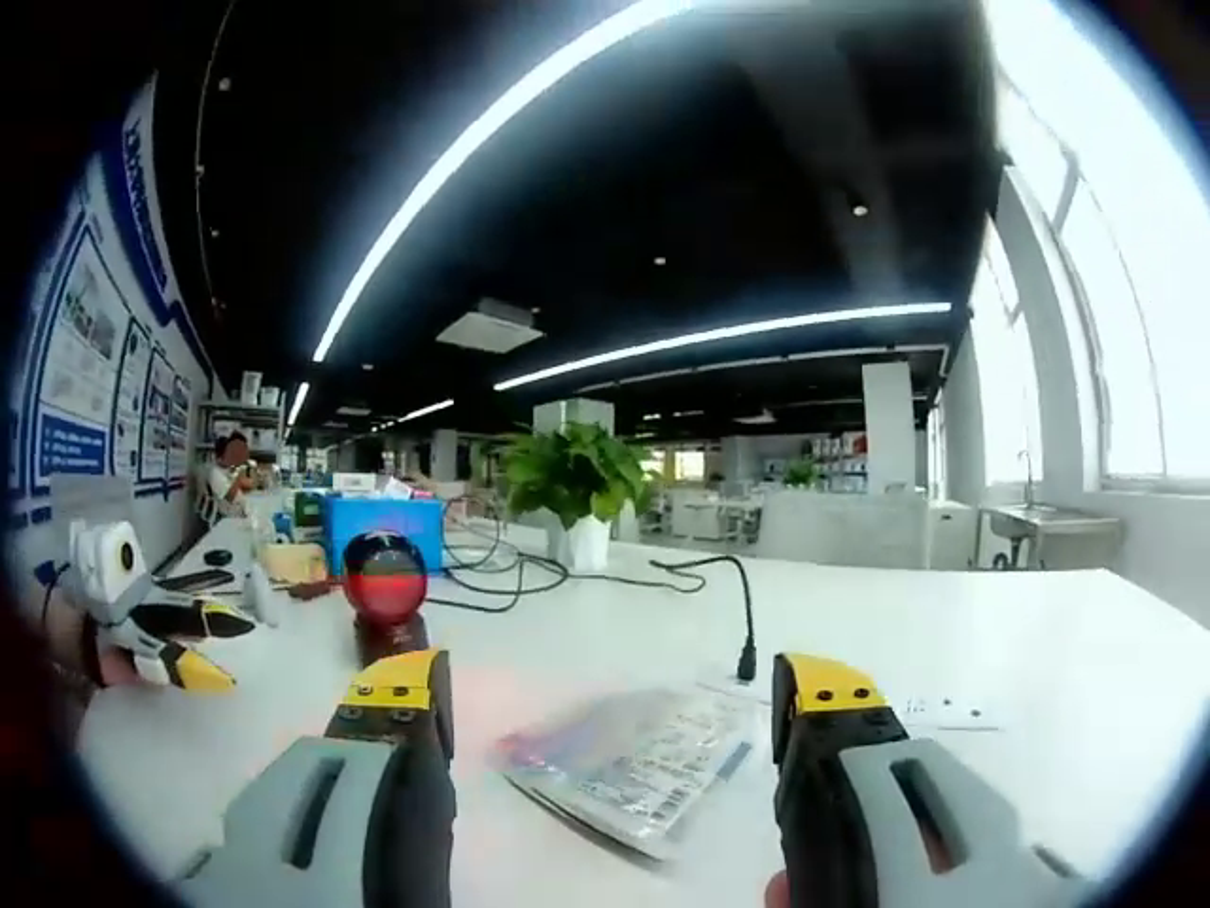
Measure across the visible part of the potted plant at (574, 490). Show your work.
True size ≈ 26.3 cm
Edges: (506, 450), (616, 516)
Apparent size = √((616 - 506)² + (516 - 450)²) = 128 px
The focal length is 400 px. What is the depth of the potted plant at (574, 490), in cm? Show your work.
Depth = focal length · true size / apparent size = 400 · 26.3 / 128 = 82.2 cm
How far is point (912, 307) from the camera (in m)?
2.860
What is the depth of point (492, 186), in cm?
206.2
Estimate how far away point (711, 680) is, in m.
0.343
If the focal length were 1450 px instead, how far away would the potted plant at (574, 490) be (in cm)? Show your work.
Depth = focal length · true size / apparent size = 1450 · 26.3 / 128 = 297.9 cm
